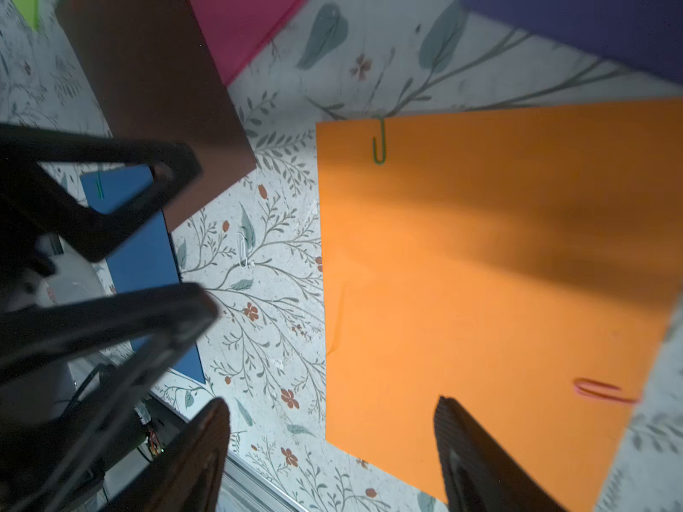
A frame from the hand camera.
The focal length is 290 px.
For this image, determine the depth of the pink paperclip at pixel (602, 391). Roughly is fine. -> approximately 13 centimeters
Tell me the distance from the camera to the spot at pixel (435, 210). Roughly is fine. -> approximately 14 centimeters
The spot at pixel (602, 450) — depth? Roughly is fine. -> approximately 13 centimeters
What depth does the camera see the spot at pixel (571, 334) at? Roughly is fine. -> approximately 13 centimeters
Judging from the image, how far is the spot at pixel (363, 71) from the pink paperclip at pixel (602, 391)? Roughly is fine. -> approximately 17 centimeters
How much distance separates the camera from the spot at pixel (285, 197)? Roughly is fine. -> approximately 18 centimeters
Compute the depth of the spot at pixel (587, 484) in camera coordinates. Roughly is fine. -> approximately 14 centimeters
